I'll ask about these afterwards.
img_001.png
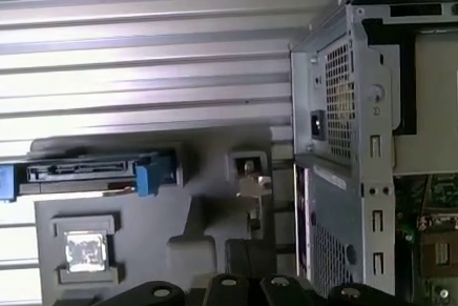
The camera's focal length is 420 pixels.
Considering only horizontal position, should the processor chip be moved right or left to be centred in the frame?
right
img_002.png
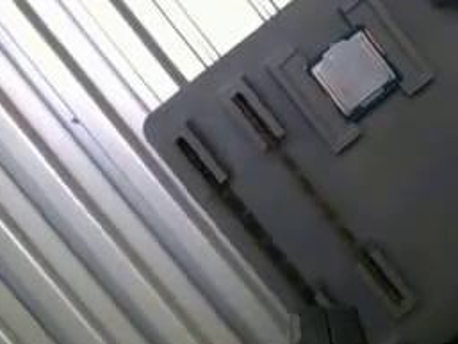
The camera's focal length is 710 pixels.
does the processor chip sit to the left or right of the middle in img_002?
right
